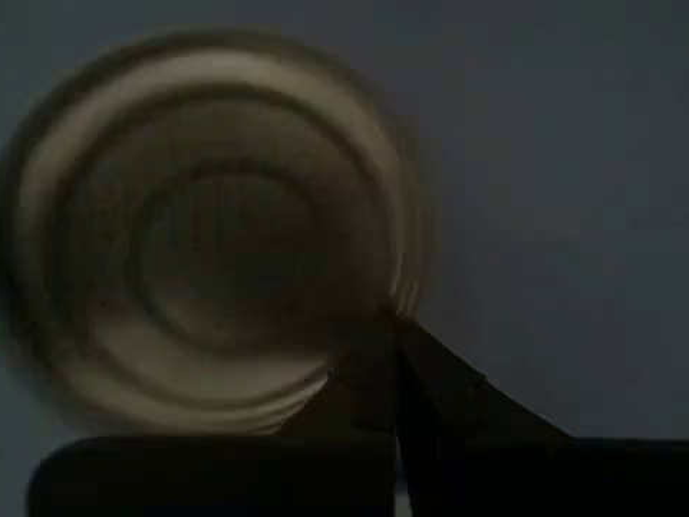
Quick one: depth of the gold-lidded tin near column 200, row 237? Roughly is fine. Answer in a sentence.
The distance between the lens and the gold-lidded tin near column 200, row 237 is 14 cm.
Let me know the depth of the point at column 592, row 167. Roughly is fine. Answer in a sentence.
Looking through the camera, the point at column 592, row 167 is about 14 cm away.
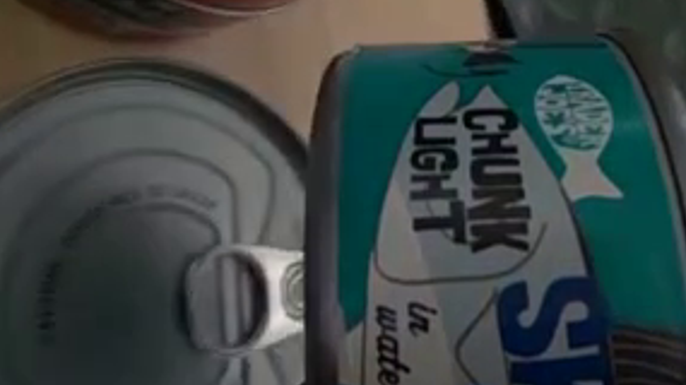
Quick one: depth of the point at column 550, row 119? Roughly is fine. Answer in a sentence.
The distance between the lens and the point at column 550, row 119 is 7 cm.
Let me know the depth of the teal tuna tin near column 528, row 345. Roughly is fine. Answer in a sentence.
Looking through the camera, the teal tuna tin near column 528, row 345 is about 6 cm away.
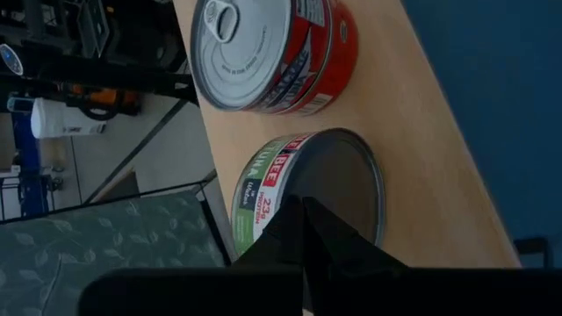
Quick one: depth of the silver pull-tab lid near column 277, row 53? Roughly is fine. Answer in a sentence.
The distance between the lens and the silver pull-tab lid near column 277, row 53 is 13 cm.
Let me know the depth of the point at column 160, row 249. Roughly is fine. Answer in a sentence.
Looking through the camera, the point at column 160, row 249 is about 152 cm away.
